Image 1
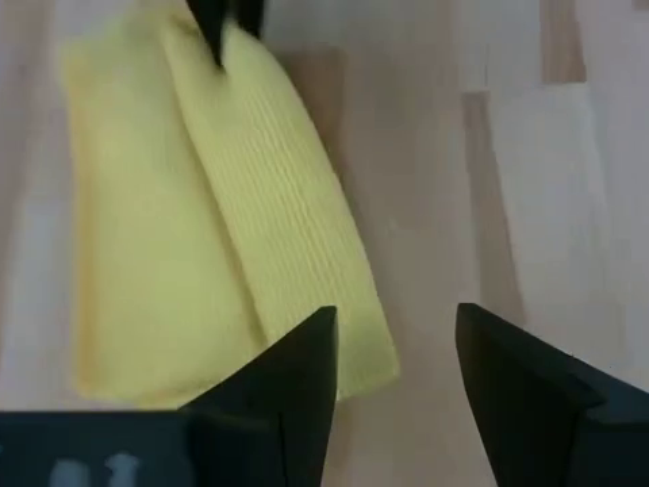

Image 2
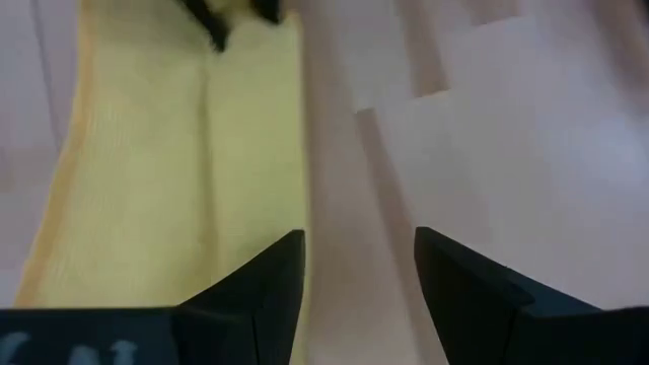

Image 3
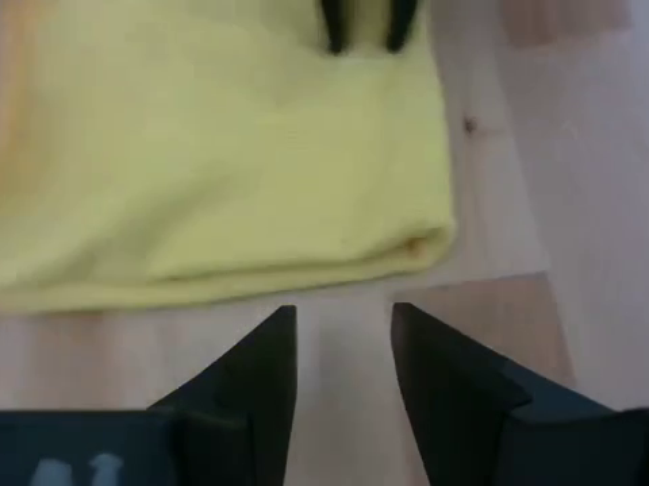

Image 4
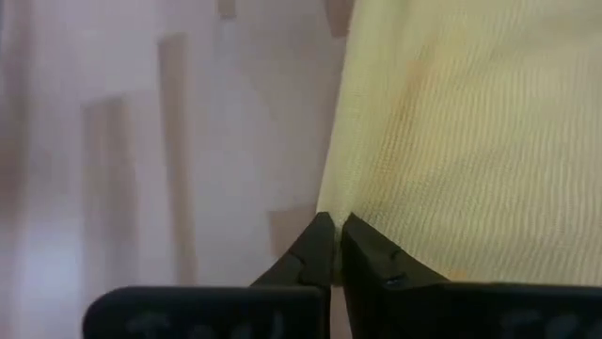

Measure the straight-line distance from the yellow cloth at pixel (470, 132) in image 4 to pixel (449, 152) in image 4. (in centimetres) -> 1.2
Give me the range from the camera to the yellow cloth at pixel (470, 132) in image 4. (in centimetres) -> 12.0
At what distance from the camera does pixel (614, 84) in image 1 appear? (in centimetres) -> 14.1
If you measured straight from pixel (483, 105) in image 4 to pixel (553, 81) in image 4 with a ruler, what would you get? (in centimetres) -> 2.9
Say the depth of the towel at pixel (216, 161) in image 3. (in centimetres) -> 13.4
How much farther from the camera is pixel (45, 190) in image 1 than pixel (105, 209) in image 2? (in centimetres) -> 4.0
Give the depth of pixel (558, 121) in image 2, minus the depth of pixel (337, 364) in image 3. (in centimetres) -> 2.2
